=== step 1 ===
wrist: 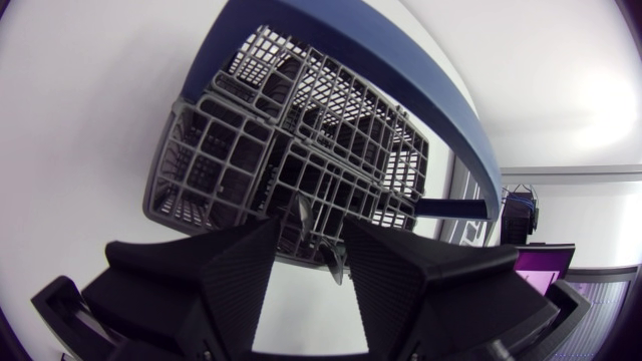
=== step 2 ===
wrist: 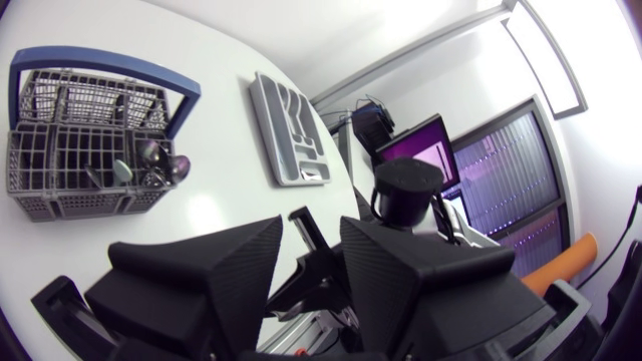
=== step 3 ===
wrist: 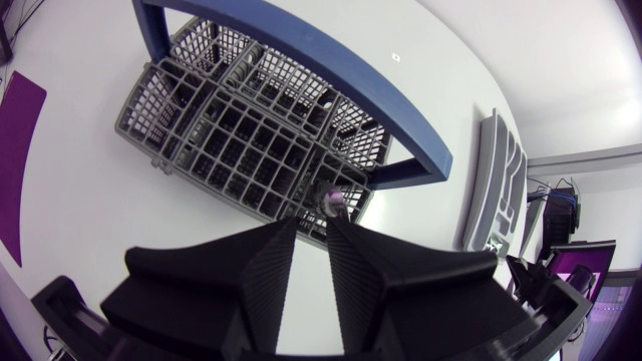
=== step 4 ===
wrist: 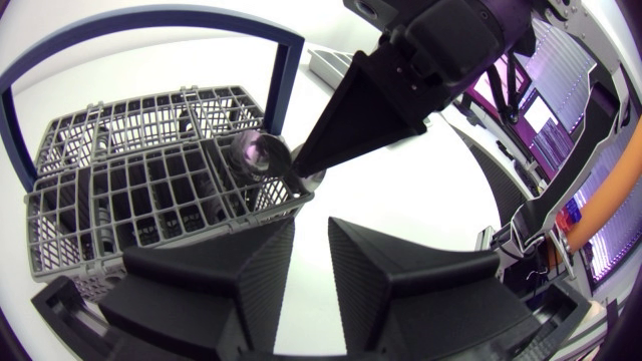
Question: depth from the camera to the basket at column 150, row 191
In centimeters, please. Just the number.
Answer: 11.4

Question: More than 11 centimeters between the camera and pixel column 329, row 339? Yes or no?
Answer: Yes.

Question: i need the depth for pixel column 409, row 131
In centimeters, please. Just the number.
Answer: 10.3

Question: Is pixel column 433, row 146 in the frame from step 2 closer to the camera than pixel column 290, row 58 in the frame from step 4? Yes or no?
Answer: No.

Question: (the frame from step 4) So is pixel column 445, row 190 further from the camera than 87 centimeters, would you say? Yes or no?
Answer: No.

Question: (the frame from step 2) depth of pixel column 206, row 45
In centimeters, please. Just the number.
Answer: 56.4

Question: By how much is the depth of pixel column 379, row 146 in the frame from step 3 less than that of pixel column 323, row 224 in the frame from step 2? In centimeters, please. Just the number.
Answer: 47.7

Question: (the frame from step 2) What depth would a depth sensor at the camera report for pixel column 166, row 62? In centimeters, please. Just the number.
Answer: 41.2

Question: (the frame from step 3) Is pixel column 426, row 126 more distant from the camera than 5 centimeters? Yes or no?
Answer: Yes.

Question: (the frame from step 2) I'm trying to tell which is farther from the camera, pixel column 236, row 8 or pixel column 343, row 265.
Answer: pixel column 236, row 8

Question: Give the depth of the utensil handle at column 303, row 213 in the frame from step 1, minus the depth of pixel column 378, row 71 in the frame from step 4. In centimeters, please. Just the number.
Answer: 2.5

